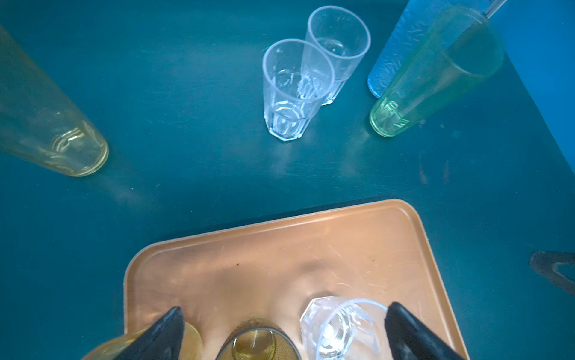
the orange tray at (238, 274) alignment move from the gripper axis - Left: 5.1 centimetres, down: 9.5 centimetres.
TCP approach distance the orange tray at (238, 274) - 11.7 centimetres.
